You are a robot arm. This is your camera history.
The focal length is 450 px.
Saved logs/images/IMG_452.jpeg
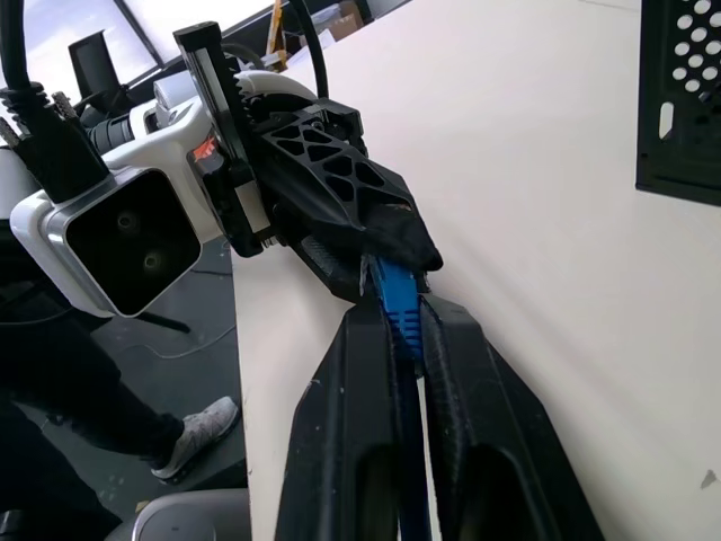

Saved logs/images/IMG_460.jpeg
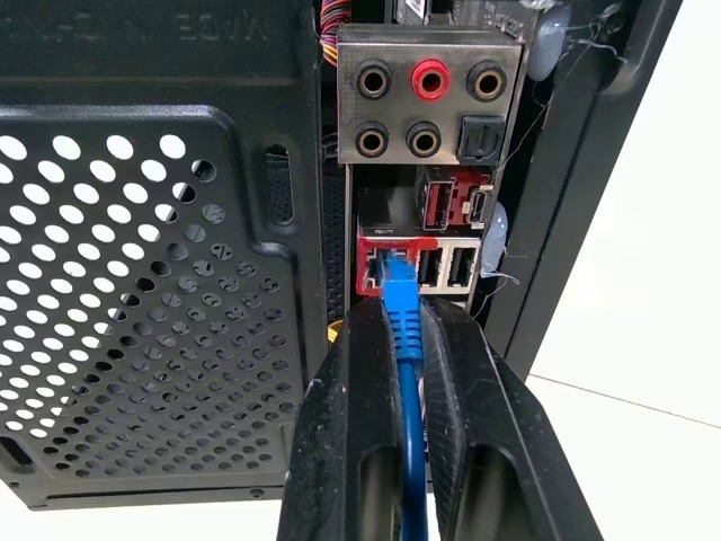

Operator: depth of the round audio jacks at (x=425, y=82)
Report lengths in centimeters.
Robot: 9.0 cm.
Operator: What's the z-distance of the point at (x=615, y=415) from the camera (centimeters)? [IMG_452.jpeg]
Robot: 16.3 cm.
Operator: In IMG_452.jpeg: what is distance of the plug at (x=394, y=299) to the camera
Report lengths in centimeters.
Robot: 9.2 cm.
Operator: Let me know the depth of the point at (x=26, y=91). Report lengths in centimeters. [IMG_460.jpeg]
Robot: 8.9 cm.
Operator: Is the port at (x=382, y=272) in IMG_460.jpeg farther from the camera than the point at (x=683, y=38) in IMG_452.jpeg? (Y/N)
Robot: N.
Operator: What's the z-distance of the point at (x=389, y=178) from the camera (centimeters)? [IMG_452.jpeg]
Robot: 11.4 cm.
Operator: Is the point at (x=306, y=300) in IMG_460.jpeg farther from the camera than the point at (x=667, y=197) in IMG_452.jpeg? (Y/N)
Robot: N.
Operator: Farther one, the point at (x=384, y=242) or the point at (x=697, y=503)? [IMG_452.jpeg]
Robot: The point at (x=697, y=503).
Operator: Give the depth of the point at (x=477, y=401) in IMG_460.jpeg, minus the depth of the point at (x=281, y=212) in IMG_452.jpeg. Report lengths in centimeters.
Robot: -8.8 cm.
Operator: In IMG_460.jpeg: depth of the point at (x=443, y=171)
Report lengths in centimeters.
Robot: 10.2 cm.
